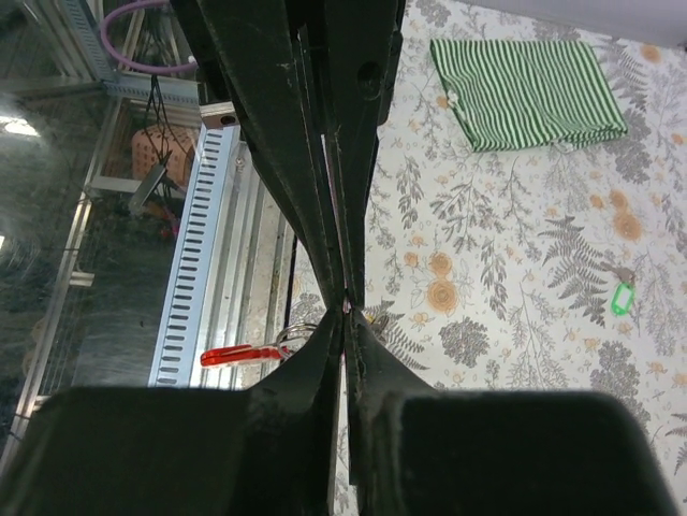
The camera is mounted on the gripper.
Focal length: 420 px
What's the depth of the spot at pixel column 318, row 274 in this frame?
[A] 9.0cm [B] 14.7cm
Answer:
[B]
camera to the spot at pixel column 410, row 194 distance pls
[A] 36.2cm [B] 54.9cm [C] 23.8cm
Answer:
[B]
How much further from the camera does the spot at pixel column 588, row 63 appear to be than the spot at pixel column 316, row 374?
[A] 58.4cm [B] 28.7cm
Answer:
[A]
